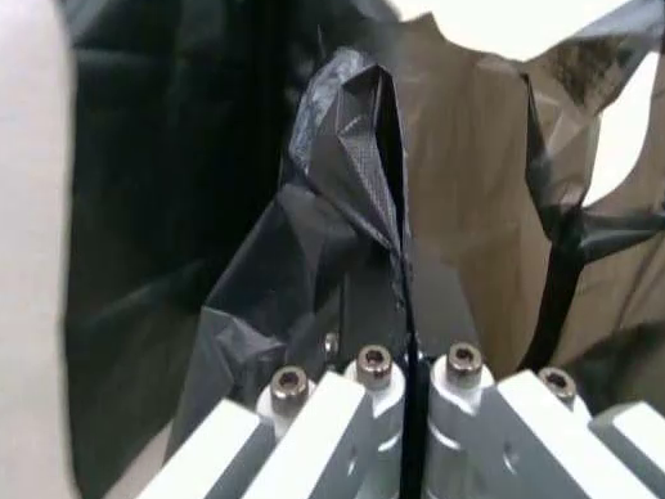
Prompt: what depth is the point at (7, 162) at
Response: 295 millimeters

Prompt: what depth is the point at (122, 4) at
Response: 240 millimeters

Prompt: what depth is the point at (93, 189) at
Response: 251 millimeters

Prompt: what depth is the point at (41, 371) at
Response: 345 millimeters

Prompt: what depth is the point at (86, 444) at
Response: 288 millimeters

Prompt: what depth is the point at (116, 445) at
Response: 306 millimeters

